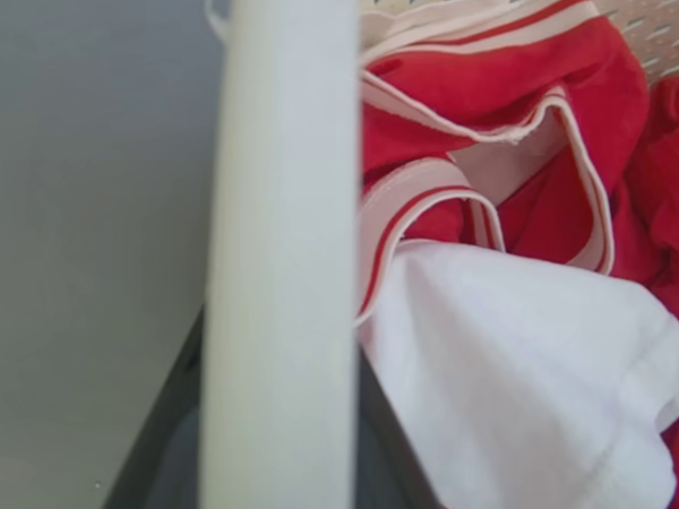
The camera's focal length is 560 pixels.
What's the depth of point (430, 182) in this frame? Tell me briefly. That's 159 mm.
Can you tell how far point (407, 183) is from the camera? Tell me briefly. Maybe 159 mm.
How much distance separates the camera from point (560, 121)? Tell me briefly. Roughly 171 mm.
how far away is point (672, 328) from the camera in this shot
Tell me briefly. About 154 mm.
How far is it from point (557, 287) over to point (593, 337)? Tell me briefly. ~16 mm
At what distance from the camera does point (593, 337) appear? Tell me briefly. Around 147 mm.
